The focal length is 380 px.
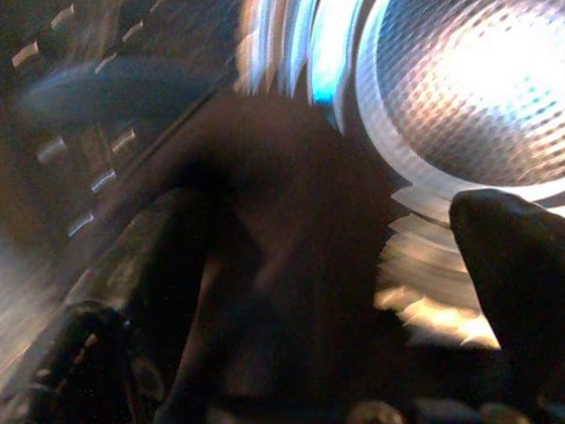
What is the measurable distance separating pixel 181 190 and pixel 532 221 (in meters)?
0.069

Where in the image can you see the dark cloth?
(293, 268)

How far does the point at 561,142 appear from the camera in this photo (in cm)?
41.0

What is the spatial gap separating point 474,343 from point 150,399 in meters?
0.084

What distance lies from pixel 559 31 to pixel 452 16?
113 mm

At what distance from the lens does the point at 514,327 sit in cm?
8.0

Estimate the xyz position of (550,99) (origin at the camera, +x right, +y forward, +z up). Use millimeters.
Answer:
(295, 407, 124)

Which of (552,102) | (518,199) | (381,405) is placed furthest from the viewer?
(552,102)

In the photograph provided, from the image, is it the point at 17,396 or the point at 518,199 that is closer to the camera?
the point at 17,396

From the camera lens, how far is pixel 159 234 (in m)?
0.065

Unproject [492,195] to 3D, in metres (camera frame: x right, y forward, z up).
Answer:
(0.046, 0.081, 0.004)

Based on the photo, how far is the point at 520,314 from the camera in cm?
7.9

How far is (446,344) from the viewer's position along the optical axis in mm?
105

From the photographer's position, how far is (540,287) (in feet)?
0.239

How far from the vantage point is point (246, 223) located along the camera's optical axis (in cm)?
9.9

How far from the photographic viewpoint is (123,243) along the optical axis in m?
0.062

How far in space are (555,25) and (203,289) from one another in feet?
1.676
